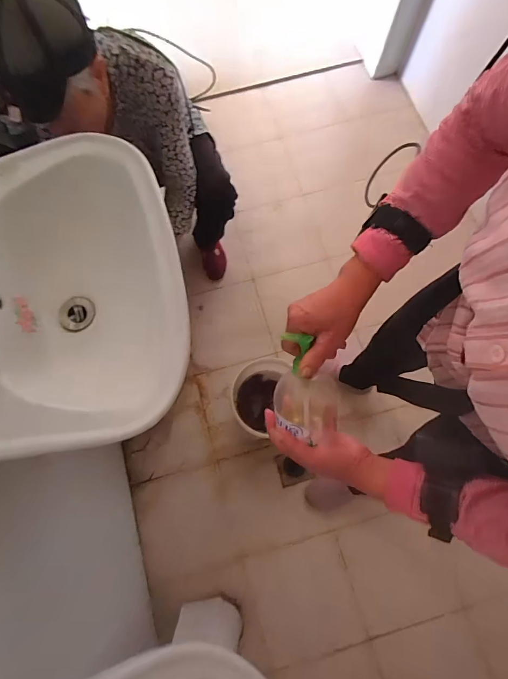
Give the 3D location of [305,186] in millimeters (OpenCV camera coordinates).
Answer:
(211, -653, 1560)

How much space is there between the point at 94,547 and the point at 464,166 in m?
1.225

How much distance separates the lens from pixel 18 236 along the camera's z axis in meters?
0.561

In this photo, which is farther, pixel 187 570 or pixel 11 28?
pixel 187 570

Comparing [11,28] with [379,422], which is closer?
[11,28]

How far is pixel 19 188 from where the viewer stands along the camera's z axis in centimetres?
55.1

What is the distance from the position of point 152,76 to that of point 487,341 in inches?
33.76

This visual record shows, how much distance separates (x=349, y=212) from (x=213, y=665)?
1.511m

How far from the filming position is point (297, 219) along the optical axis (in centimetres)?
151.2

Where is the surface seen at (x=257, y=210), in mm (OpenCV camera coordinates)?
(8, -532, 1495)

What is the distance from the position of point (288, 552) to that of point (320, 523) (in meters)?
0.139

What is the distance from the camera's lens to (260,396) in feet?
3.766

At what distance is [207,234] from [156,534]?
1.048 m

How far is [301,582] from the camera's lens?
3.537 ft

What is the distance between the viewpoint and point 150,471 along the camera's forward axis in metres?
1.160

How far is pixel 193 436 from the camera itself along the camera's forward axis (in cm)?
120.3

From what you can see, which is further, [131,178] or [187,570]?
[187,570]

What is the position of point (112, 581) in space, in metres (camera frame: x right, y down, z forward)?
(-0.409, 0.695, 0.958)

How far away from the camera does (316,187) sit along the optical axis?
156.6cm

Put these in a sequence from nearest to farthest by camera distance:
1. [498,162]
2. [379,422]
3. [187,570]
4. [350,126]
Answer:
[498,162]
[187,570]
[379,422]
[350,126]

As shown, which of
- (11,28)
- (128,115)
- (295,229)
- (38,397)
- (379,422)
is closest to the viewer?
(38,397)

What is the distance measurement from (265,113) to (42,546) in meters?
1.860

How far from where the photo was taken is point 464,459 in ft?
1.297
